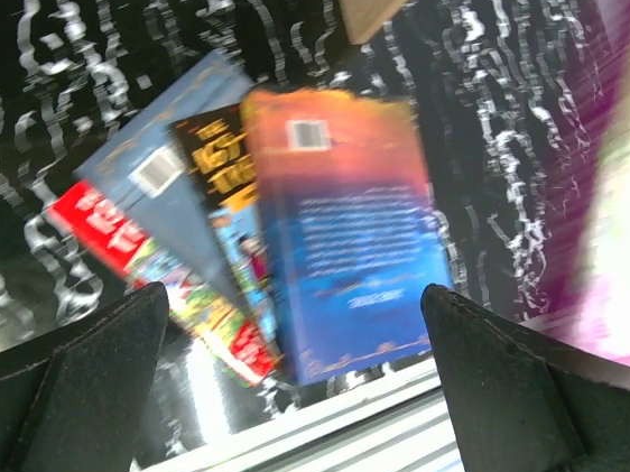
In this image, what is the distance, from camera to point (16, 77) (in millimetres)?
308

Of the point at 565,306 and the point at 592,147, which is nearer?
the point at 565,306

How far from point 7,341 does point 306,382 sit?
203 mm

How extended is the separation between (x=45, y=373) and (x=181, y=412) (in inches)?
10.87

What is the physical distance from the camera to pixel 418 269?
0.346 m

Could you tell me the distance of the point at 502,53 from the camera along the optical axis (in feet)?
1.758

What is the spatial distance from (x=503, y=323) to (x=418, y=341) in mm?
235

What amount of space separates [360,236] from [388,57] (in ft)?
0.762

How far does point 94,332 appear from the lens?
98 mm

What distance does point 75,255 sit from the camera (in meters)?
0.309

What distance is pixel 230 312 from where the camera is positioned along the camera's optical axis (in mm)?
333

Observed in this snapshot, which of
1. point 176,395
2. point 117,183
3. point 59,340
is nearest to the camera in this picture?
point 59,340

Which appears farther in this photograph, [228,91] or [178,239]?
[228,91]

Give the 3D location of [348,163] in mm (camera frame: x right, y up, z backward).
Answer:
(25, 55, -332)

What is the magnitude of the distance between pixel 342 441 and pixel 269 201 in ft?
0.735

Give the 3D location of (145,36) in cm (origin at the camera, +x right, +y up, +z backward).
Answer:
(-13.9, 16.3, -35.2)

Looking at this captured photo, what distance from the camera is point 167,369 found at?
32.5cm

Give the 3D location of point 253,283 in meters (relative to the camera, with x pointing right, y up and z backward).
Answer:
(-0.043, -0.033, -0.309)

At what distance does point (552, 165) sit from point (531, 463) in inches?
21.41

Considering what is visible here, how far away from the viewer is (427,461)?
410 millimetres

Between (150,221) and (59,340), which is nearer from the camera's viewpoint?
(59,340)

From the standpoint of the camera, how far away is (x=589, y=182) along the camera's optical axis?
573 millimetres

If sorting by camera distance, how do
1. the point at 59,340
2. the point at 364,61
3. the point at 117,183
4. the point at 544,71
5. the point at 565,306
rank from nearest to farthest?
the point at 59,340, the point at 117,183, the point at 364,61, the point at 565,306, the point at 544,71
